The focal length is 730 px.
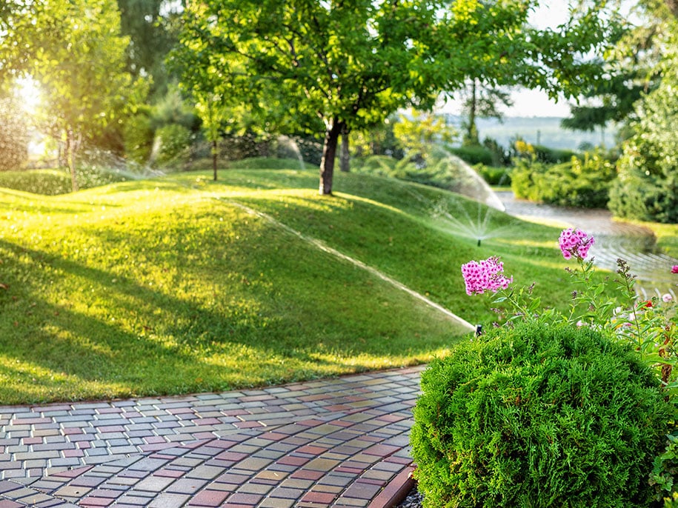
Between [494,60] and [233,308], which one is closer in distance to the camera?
[233,308]

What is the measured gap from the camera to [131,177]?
2255 centimetres

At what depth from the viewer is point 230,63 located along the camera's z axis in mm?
13570

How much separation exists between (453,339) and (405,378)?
1.97 meters

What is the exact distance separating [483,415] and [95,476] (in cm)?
234

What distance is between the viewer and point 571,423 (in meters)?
2.92

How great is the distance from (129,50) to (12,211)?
22.9 metres

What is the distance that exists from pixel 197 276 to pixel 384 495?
17.6 feet

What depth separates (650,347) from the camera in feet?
12.5

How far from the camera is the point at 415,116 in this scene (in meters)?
28.8

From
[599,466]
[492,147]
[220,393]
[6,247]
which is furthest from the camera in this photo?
[492,147]

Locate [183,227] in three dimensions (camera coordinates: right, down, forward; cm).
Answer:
(-215, -36, 1006)

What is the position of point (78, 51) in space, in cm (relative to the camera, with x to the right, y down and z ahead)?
(-447, -347, 1248)

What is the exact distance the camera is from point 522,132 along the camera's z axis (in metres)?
50.0

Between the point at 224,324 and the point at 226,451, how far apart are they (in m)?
3.32

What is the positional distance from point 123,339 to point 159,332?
0.38 m

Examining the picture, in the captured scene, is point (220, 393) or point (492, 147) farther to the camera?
point (492, 147)

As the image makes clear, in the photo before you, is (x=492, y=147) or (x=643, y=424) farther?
(x=492, y=147)

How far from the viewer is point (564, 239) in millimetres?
4188

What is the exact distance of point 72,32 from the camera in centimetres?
1223

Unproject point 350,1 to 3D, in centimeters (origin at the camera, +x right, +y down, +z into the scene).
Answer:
(19, -409, 1177)

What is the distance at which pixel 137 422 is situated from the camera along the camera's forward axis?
17.0ft

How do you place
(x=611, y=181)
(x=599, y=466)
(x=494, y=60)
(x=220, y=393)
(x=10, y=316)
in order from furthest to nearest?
(x=611, y=181) > (x=494, y=60) > (x=10, y=316) > (x=220, y=393) > (x=599, y=466)
